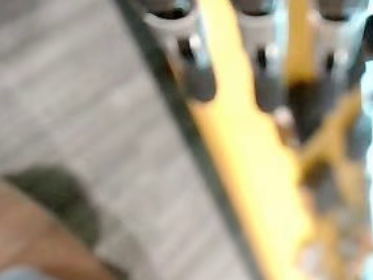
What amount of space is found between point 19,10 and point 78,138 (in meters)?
0.20

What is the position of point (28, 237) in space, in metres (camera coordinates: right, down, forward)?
(-0.188, 0.122, 0.536)

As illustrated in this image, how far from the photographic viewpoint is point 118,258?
83.8 centimetres

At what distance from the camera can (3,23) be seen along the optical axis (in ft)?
2.09

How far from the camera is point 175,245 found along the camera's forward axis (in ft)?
3.02

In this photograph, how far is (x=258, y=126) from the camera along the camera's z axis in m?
0.69

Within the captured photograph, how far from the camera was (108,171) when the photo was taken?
2.554 ft

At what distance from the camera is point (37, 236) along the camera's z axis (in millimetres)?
537

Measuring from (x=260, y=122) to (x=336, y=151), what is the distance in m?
0.28

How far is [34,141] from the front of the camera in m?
0.69

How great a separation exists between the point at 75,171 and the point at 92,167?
0.03 m

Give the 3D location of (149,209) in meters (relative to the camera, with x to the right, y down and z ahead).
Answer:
(-0.074, 0.145, 0.854)

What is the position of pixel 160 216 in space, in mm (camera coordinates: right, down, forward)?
(-52, 164, 877)

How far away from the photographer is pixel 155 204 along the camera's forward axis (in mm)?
862

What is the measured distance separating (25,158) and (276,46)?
2.043ft

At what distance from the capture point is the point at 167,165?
2.805ft
